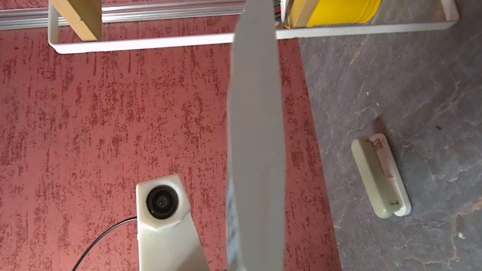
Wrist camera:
### Could you tell me whether the small white clip would fit into a gap 10 cm wide? Return JSON.
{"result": true}

### Work out how far the small white clip is from the camera's viewpoint. [cm] Return JSON.
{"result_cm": 37.2}

